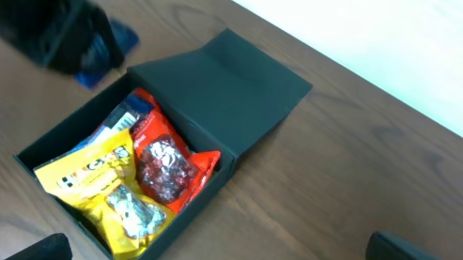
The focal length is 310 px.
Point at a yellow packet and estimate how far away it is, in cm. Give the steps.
Location: (88, 177)
Edge pixels: (80, 149), (137, 255)
Size in the image = sqrt((137 - 80)**2 + (255 - 149)**2) = 120 px
True size ~ 14.0 cm
Depth = focal length * true size / size in the image = 310 * 14.0 / 120 = 36.2 cm
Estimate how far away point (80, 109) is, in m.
0.398
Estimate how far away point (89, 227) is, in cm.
36.3
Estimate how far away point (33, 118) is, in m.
0.469
